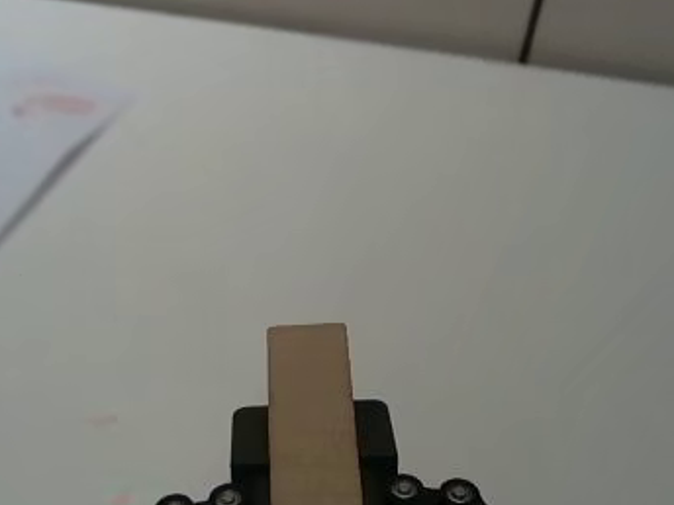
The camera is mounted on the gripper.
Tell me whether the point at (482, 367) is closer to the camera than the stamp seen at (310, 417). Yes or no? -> no
